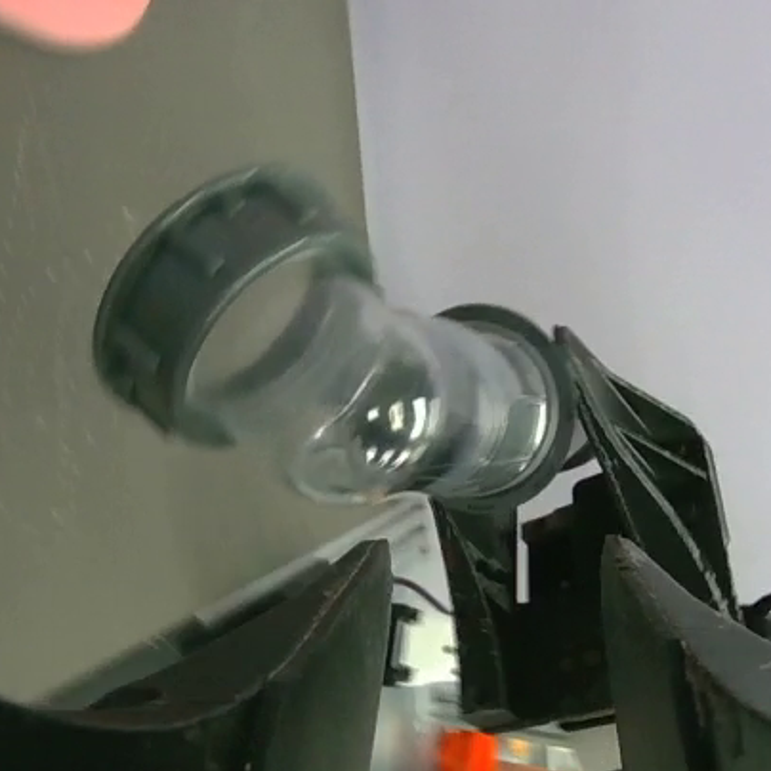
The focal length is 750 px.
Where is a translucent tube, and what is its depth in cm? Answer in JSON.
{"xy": [371, 399], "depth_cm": 16.7}
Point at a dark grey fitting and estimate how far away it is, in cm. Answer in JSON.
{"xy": [247, 329], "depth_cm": 15.6}
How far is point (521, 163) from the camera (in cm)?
79.2
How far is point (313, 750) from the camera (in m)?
0.090
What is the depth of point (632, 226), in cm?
76.2
